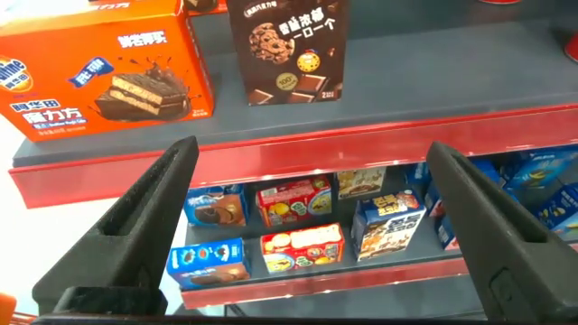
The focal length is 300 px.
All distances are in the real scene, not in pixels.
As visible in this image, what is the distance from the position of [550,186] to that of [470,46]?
46.3 centimetres

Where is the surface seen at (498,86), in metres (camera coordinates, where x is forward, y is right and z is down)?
(0.269, 0.191, -0.073)

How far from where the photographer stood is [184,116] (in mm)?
249

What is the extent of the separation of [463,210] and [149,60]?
211 millimetres

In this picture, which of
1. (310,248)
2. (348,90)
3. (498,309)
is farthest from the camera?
(310,248)

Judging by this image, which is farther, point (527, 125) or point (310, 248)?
point (310, 248)

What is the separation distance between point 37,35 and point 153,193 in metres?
0.179

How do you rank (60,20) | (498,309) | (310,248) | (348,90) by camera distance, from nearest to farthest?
(498,309)
(60,20)
(348,90)
(310,248)

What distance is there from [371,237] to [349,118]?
0.971 ft

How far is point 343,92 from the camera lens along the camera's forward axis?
0.267 metres

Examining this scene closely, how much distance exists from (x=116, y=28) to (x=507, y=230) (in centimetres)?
23.0

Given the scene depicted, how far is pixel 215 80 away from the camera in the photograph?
0.283 m

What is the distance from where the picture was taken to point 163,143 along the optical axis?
241 millimetres

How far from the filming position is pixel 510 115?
0.839 ft

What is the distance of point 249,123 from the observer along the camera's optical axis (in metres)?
0.245

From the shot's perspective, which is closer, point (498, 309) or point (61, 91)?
point (498, 309)

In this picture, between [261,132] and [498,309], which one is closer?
[498,309]

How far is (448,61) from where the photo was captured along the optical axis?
29.4 centimetres

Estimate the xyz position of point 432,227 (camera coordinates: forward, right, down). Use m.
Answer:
(0.566, 0.273, 0.117)

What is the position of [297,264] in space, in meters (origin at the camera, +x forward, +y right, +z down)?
(0.525, 0.015, 0.173)

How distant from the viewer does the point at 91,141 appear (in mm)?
248

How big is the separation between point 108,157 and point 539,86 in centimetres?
38.2

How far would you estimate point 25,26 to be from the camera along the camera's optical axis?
193 millimetres
